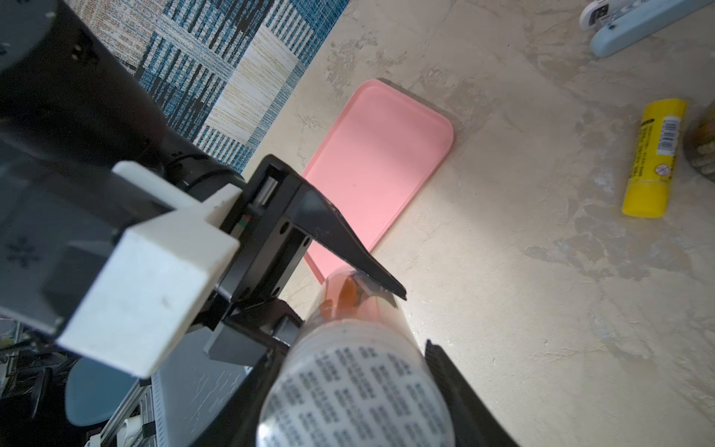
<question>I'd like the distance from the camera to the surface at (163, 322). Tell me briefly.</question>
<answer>The surface at (163, 322) sits about 2.4 inches away.</answer>
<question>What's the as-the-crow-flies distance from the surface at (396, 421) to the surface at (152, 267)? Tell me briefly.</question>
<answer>About 2.8 inches.</answer>
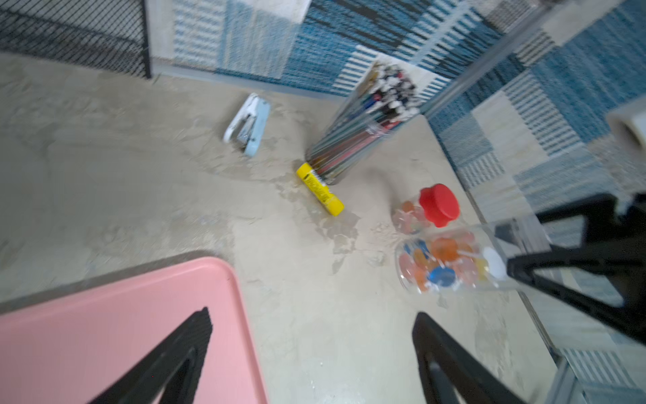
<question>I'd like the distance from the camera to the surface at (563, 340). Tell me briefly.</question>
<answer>The surface at (563, 340) sits about 22.3 inches away.</answer>
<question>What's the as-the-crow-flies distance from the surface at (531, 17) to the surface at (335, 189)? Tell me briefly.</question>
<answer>About 25.1 inches.</answer>
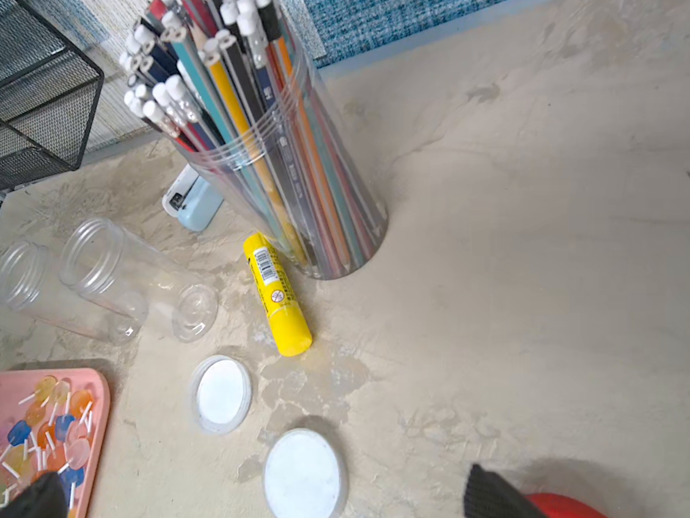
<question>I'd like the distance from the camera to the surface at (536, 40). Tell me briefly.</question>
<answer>The surface at (536, 40) sits about 13.4 inches away.</answer>
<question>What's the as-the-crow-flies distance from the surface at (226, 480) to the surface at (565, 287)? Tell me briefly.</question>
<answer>About 9.7 inches.</answer>
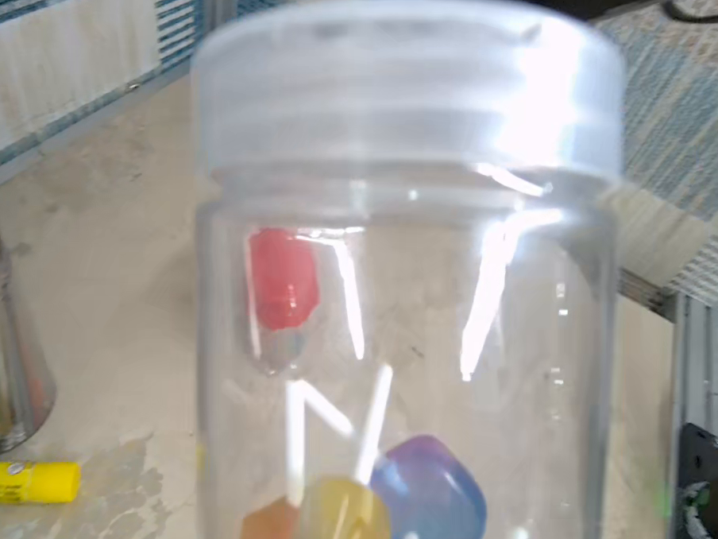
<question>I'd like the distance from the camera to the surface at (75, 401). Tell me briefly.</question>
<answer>The surface at (75, 401) sits about 16.7 inches away.</answer>
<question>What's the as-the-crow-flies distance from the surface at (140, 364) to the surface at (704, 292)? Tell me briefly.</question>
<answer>About 26.3 inches.</answer>
